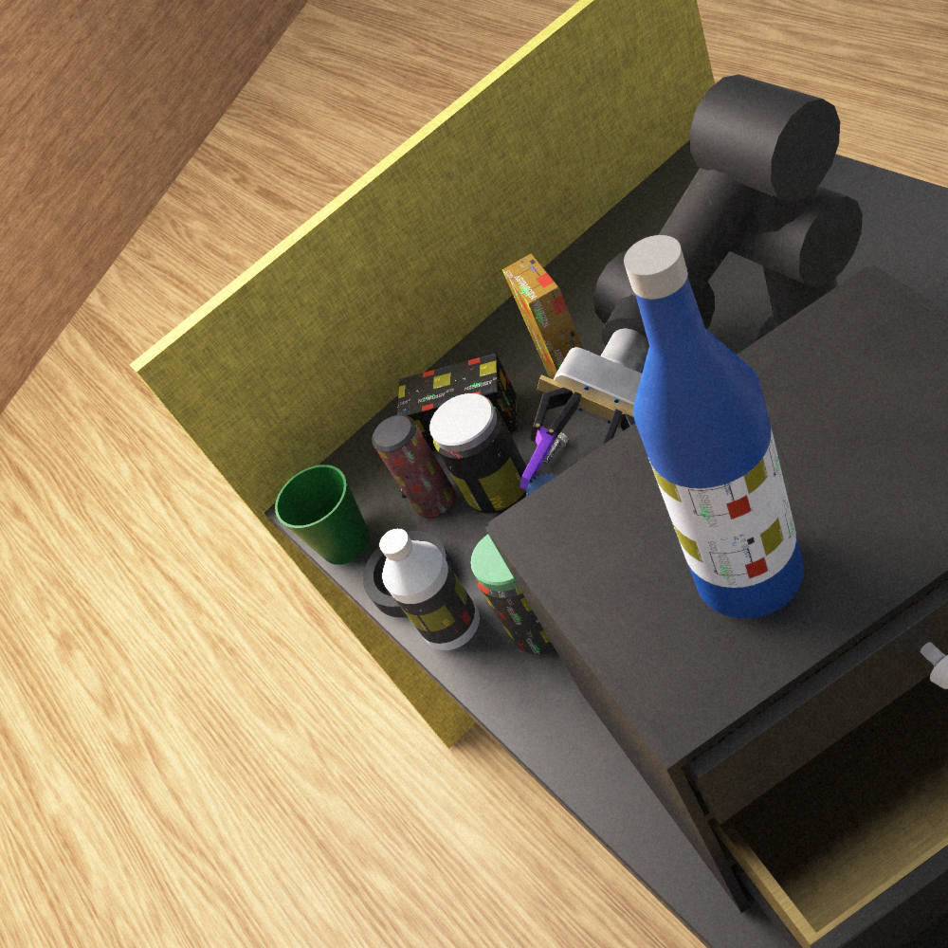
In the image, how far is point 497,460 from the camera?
4.023 ft

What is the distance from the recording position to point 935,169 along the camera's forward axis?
93.80 inches

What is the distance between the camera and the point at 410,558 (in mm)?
1105

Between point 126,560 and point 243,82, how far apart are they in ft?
6.575

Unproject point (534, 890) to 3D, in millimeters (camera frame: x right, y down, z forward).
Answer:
(93, 641, 1709)

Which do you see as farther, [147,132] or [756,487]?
[147,132]

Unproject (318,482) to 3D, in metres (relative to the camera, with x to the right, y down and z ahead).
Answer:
(-0.185, 0.010, 1.318)

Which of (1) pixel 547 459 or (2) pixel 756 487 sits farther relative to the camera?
(1) pixel 547 459

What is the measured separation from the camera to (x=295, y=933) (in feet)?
5.916

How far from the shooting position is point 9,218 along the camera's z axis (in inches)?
119.71

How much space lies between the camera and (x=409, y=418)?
1.244 meters

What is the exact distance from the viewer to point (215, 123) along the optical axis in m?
3.700

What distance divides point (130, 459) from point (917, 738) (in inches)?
87.96

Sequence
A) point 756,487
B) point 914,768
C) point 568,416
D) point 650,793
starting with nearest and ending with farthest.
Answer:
point 756,487, point 914,768, point 650,793, point 568,416

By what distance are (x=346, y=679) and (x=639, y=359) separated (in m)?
1.107

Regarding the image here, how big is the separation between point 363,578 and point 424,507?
4.34 inches

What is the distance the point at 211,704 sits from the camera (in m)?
2.161
